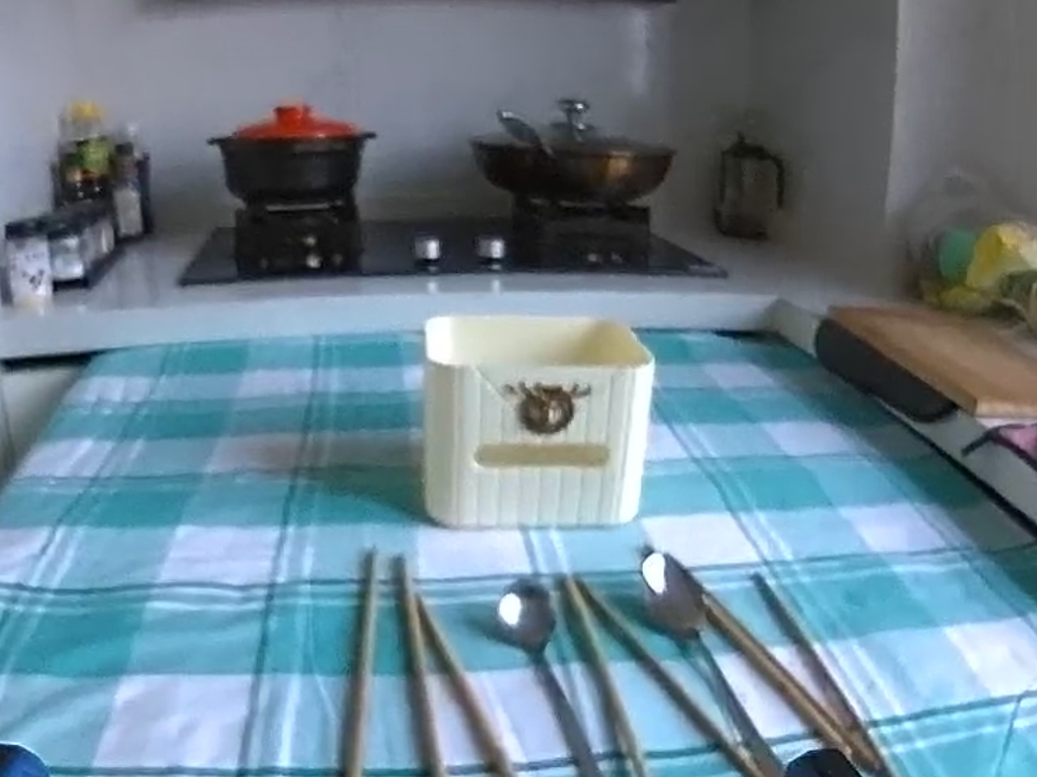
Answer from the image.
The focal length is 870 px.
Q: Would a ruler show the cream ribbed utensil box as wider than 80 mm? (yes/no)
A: yes
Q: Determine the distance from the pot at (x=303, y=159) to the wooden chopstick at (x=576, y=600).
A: roughly 865 mm
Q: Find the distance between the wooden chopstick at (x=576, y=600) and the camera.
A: roughly 546 mm
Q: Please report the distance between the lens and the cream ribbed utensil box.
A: roughly 593 mm
